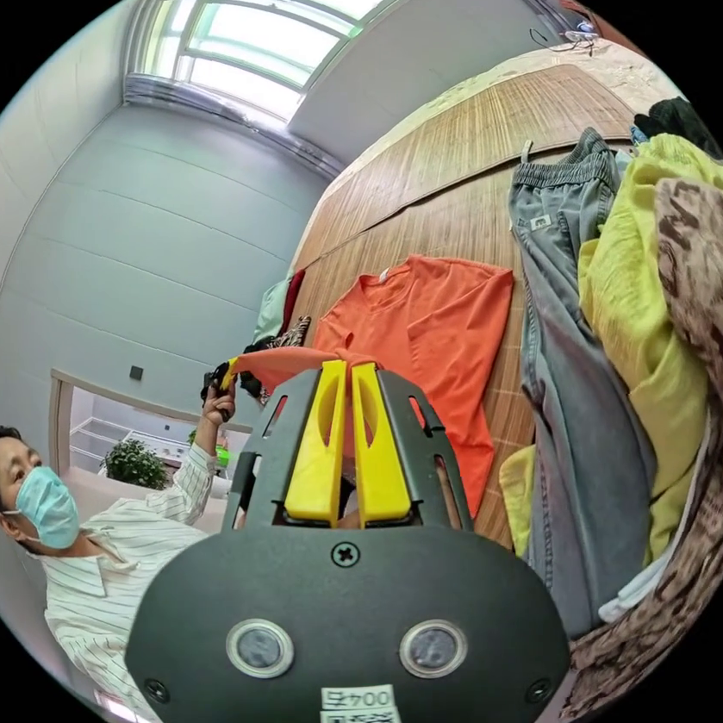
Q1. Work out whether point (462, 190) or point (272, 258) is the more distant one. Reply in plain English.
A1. Point (272, 258).

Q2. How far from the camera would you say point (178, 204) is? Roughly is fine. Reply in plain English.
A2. Maybe 137 centimetres.

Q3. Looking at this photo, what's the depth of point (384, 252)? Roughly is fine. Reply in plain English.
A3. 63 centimetres from the camera.

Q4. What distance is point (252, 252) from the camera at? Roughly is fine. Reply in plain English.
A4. Approximately 179 centimetres.

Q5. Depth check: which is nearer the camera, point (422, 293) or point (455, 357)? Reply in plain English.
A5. Point (455, 357) is in front.

